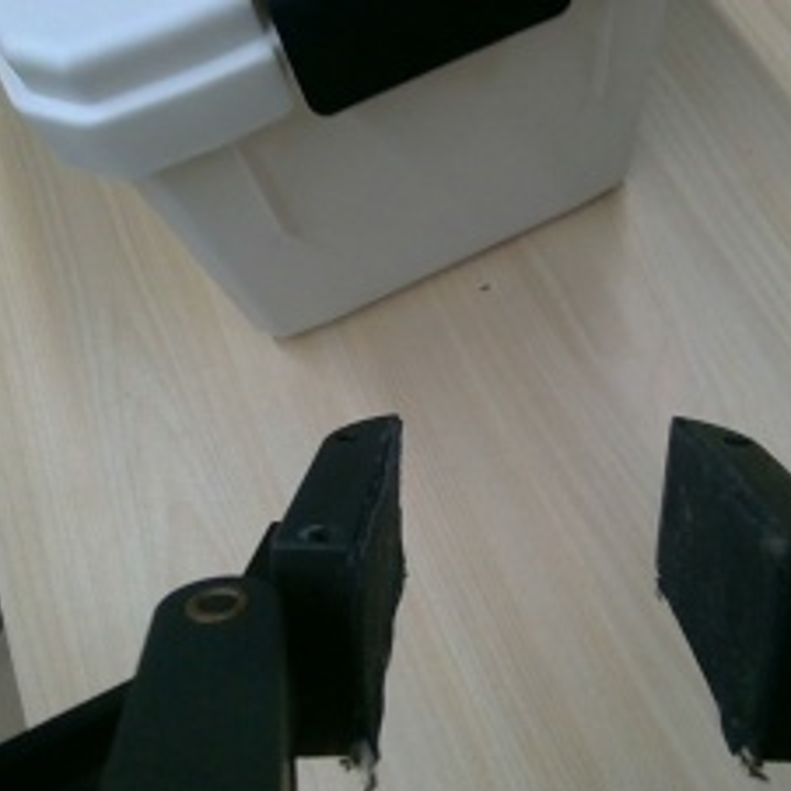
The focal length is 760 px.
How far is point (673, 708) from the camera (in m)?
0.235
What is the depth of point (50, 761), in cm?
6.2
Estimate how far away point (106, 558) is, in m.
0.267
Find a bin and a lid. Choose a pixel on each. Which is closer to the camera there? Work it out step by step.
Bin: at (348, 138), depth ~ 20.3 cm
Lid: at (145, 82), depth ~ 15.8 cm
Comparison: 15.8 < 20.3
Answer: lid
